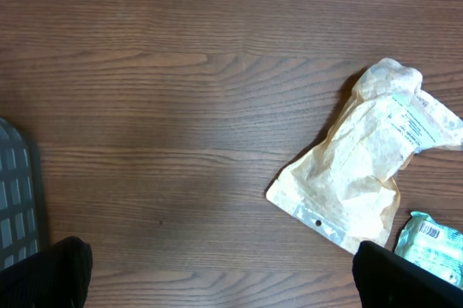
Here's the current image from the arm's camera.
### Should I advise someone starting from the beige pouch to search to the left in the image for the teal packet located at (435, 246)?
no

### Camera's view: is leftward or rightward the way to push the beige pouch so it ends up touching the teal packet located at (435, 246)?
rightward

